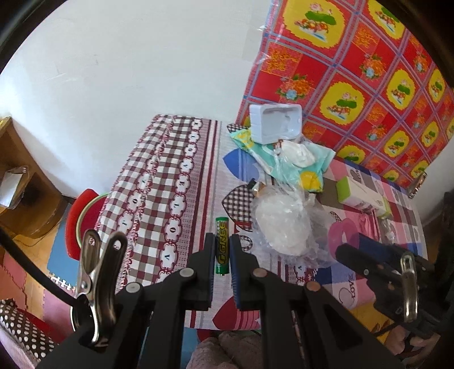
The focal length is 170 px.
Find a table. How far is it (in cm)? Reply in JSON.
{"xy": [159, 182], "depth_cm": 27.1}
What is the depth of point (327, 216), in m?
0.27
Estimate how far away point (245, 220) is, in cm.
26.3
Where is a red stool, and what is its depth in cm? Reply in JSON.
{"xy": [73, 221], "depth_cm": 44.8}
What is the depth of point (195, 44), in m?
0.23
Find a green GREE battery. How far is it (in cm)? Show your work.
Position in the image: (221, 247)
Endpoints: (221, 275), (222, 216)
Apparent size = sqrt((222 - 221)**2 + (275 - 216)**2) = 59 px
Actual size ~ 4.1 cm
Depth = focal length * actual size / apparent size = 170 * 4.1 / 59 = 11.8 cm
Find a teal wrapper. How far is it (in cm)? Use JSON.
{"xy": [295, 165], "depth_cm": 31.1}
